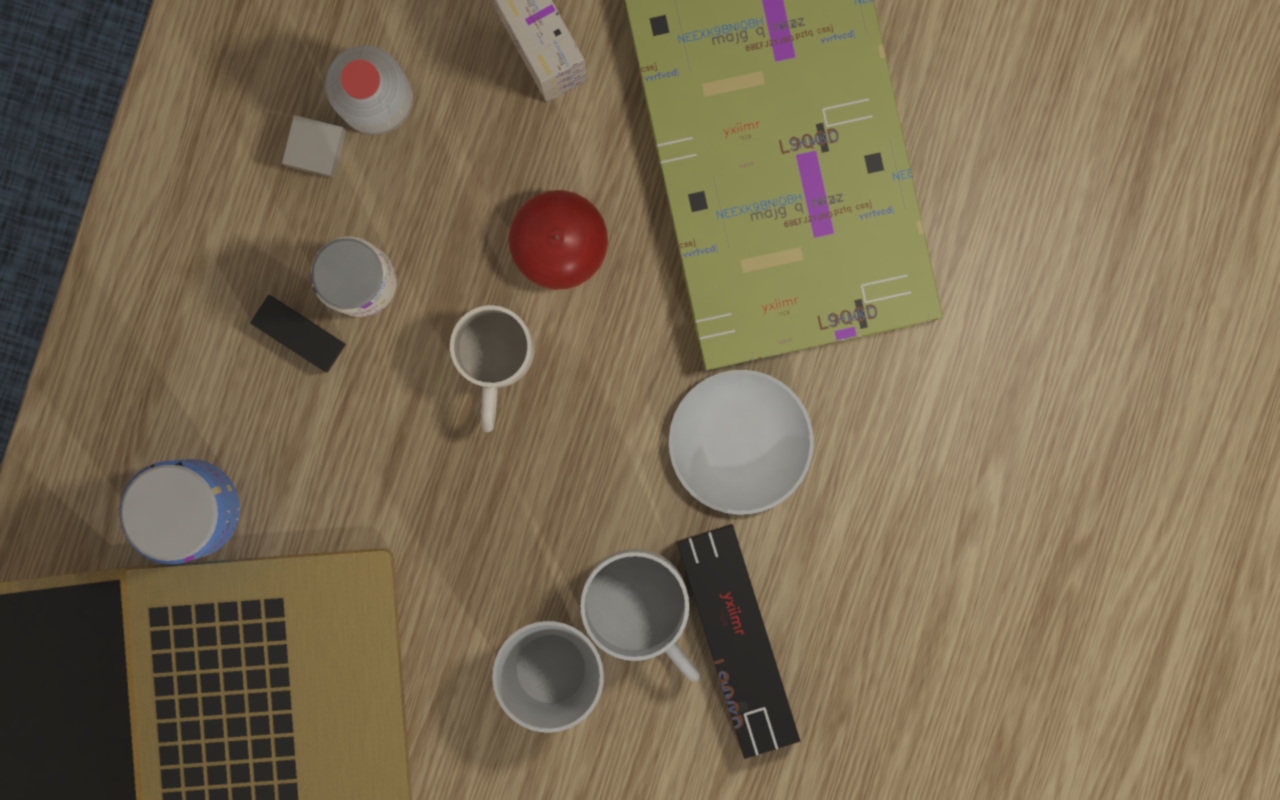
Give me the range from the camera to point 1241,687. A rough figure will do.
roughly 3.0 metres
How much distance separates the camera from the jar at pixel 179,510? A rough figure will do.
roughly 2.8 metres
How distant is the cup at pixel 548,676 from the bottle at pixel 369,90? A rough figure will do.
roughly 0.5 metres
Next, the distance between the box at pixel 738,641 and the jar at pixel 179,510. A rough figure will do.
roughly 0.5 metres
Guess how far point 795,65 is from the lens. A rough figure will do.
roughly 2.9 metres
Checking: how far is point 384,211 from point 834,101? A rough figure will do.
roughly 0.4 metres
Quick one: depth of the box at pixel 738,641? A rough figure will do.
roughly 2.9 metres
